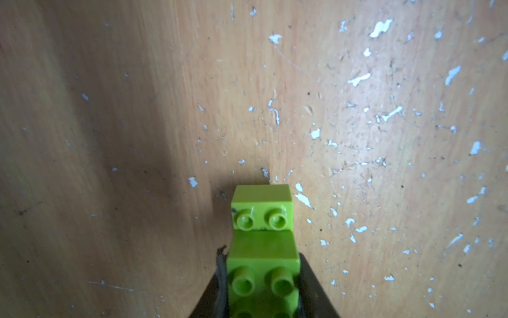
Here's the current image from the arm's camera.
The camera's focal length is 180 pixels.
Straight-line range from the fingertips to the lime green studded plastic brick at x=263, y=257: 3cm.
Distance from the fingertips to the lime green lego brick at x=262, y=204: 3cm.
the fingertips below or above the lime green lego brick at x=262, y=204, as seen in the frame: Below.
